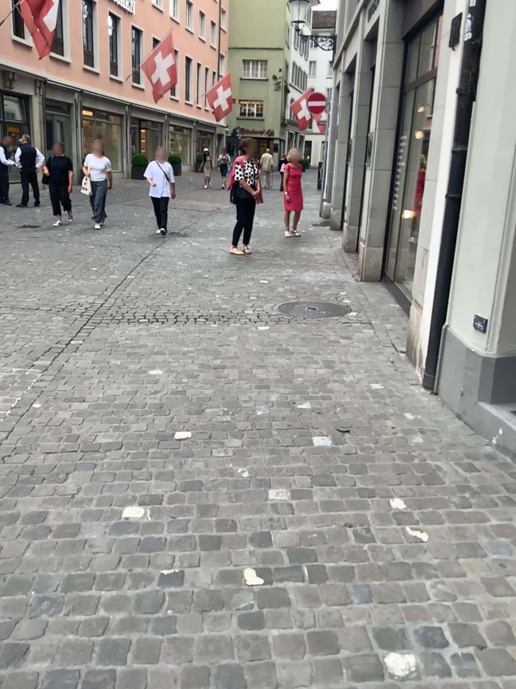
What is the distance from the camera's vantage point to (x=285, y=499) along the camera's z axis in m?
2.61

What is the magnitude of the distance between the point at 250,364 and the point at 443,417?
1428 mm

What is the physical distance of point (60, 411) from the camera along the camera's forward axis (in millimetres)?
3491

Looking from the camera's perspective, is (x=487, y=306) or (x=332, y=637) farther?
(x=487, y=306)

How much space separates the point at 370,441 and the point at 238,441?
0.67m

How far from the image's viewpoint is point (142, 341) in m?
4.82

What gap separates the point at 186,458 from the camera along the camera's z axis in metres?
2.98

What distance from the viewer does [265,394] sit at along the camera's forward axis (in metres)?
3.83

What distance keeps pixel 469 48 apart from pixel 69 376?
10.1 ft

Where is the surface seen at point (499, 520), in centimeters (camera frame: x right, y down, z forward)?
(95, 69, 246)

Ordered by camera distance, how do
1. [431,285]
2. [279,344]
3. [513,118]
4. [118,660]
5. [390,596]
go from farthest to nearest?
1. [279,344]
2. [431,285]
3. [513,118]
4. [390,596]
5. [118,660]

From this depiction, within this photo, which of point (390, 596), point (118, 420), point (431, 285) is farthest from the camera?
point (431, 285)

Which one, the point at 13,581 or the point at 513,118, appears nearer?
the point at 13,581

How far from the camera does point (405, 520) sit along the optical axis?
2453 mm

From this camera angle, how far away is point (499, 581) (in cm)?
210

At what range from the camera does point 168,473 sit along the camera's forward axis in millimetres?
2832

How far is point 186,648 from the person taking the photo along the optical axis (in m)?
1.82

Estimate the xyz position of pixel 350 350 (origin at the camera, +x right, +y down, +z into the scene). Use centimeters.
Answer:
(69, 4, 469)

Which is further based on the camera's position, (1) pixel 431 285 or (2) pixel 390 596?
(1) pixel 431 285

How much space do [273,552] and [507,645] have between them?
81 centimetres

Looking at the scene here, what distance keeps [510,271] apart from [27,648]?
254 centimetres

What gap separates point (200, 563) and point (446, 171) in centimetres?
262

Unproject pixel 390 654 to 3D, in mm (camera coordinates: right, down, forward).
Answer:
(381, 890, 1792)
